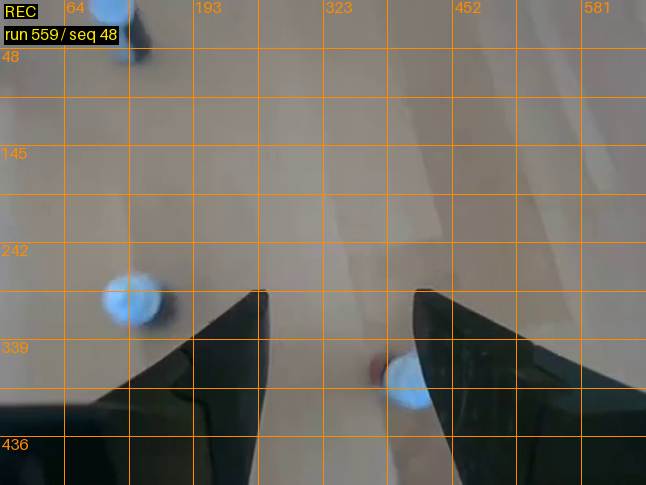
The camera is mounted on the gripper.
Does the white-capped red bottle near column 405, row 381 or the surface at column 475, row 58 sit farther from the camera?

the surface at column 475, row 58

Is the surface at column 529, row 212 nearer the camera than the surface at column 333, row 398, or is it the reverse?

the surface at column 333, row 398

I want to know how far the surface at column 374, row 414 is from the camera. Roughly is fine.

19 cm

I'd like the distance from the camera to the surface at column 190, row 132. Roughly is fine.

20 cm

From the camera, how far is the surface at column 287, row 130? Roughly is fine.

21 cm

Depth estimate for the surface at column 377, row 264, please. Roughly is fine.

20 cm

